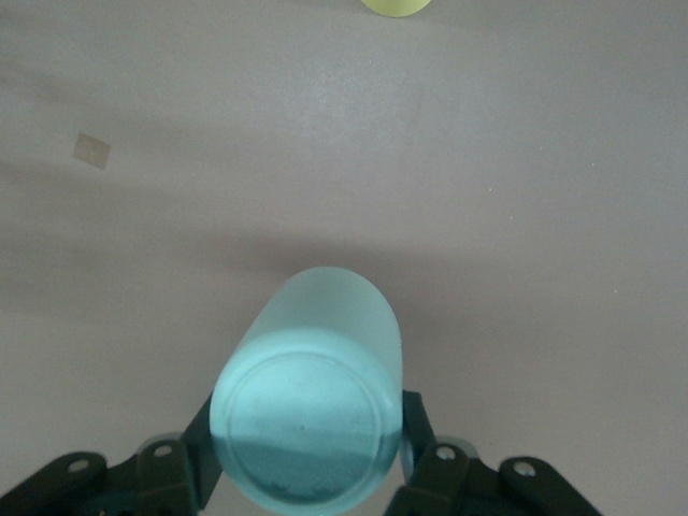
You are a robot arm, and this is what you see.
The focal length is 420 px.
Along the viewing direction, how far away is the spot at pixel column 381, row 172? 363 mm
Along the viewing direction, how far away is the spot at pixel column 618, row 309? 384 mm
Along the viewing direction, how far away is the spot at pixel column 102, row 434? 420 mm
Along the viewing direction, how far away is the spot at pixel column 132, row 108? 355 mm
